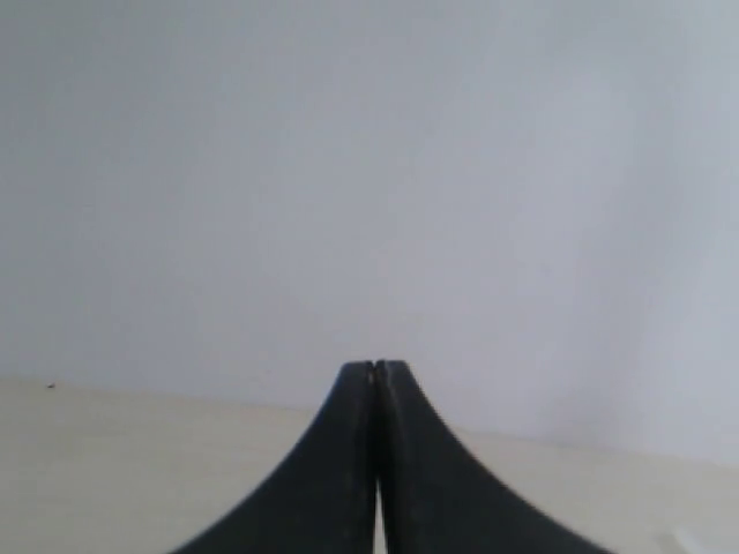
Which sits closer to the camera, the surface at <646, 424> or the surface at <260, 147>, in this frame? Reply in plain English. The surface at <260, 147> sits closer.
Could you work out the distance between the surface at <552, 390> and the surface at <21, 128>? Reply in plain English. About 69.5 cm apart.
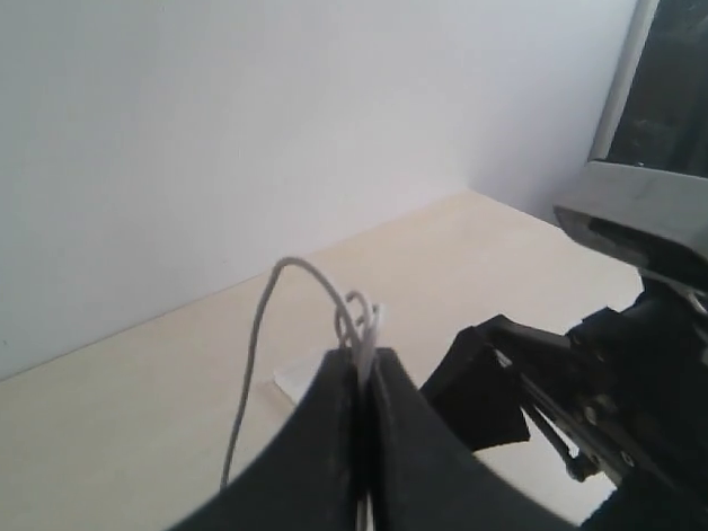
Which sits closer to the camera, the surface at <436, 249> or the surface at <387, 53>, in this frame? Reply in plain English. The surface at <387, 53> sits closer.
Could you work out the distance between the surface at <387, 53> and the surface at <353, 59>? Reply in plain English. About 6.4 cm apart.
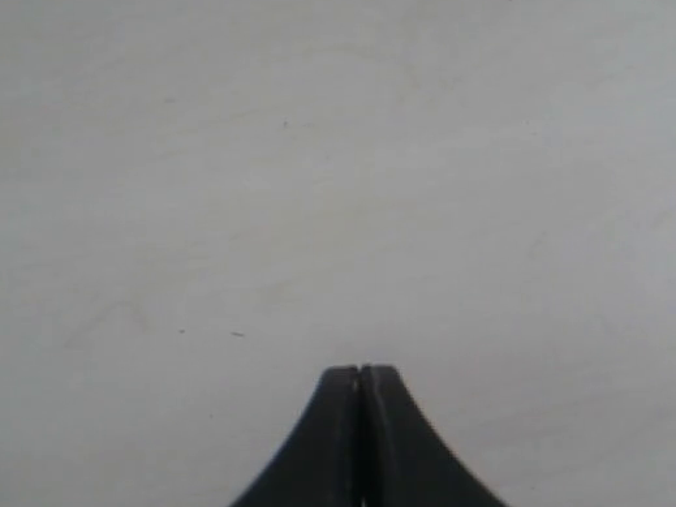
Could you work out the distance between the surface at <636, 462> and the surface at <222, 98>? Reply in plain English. About 18.3 cm apart.
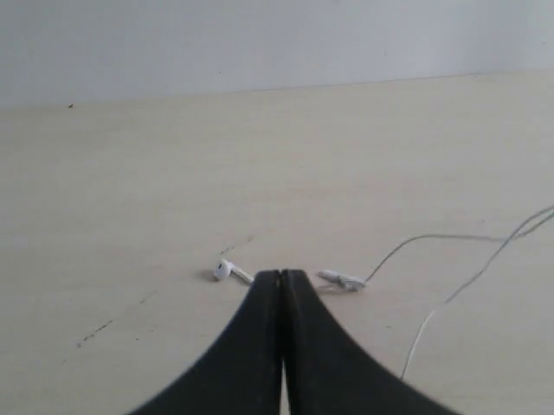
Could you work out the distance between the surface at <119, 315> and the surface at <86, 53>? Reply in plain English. About 44.4 cm apart.
